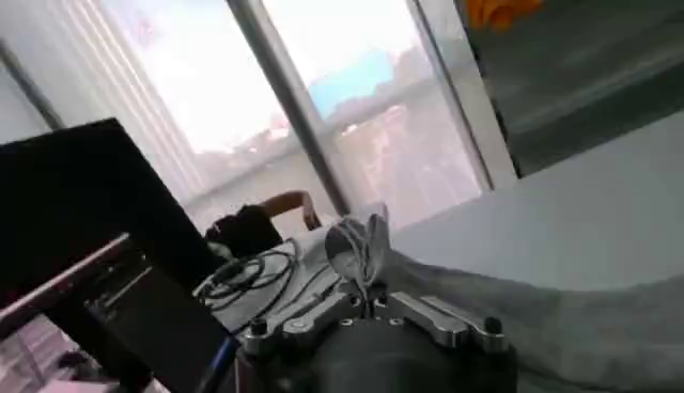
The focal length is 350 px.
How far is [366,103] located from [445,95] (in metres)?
0.363

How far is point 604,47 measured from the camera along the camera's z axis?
131.3 cm

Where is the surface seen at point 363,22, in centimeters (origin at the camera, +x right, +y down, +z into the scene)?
(9.2, -79.0, 155.8)

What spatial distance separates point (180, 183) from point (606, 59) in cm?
202.1

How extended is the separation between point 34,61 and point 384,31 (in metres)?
1.812

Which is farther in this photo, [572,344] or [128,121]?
[128,121]

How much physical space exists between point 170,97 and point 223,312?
4.963 feet

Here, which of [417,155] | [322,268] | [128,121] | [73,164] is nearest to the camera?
[73,164]

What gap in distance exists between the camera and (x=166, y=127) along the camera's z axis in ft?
6.153

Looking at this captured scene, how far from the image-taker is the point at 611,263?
34.6 cm

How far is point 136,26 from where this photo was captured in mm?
1711

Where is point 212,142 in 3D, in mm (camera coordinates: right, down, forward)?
(-698, -312, 1876)

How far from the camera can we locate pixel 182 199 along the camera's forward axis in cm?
201.1

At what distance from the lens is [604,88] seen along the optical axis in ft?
3.305

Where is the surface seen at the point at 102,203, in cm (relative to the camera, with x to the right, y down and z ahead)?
(-36.6, 0.4, 53.2)

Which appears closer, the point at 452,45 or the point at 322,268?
the point at 322,268

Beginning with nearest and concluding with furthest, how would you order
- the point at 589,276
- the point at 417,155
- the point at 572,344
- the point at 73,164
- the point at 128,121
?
the point at 572,344, the point at 589,276, the point at 73,164, the point at 417,155, the point at 128,121

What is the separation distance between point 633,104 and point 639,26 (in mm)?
275

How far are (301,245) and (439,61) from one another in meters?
1.097

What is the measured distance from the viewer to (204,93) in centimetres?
179.1

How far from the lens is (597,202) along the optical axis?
44.2cm

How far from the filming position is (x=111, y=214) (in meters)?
0.539

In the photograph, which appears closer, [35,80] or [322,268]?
[322,268]
